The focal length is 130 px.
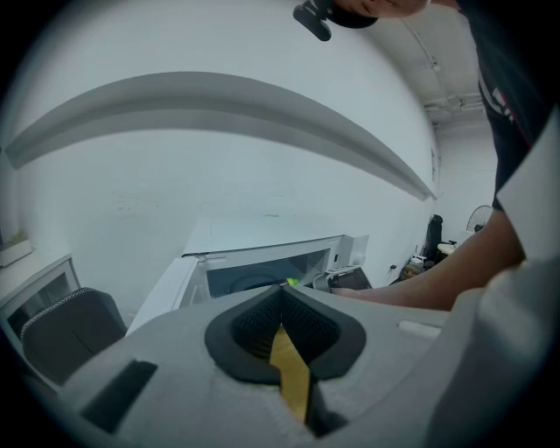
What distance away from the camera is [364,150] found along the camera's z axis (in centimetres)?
77.2

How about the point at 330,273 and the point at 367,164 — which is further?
the point at 367,164

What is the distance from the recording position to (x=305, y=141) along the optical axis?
0.59 metres

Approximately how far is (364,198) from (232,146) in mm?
883

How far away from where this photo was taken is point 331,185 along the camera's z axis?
0.70 meters

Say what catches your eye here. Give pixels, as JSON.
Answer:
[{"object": "microwave", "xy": [262, 262]}]

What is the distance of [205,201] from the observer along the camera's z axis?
0.48 meters

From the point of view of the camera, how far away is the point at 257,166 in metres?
0.53

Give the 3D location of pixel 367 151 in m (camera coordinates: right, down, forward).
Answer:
(0.620, -0.512, 0.789)

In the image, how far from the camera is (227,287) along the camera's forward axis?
1.252 feet

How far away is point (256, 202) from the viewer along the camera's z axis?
1.844 ft

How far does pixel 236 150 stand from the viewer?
19.17 inches

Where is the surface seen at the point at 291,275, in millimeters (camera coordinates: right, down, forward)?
(36, 195, 465)

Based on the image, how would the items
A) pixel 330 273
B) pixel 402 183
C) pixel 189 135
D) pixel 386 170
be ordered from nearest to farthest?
pixel 330 273, pixel 189 135, pixel 386 170, pixel 402 183

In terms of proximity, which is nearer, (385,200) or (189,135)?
(189,135)

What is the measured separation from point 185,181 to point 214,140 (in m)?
0.20

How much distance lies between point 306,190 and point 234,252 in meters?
0.54

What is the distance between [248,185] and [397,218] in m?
1.52
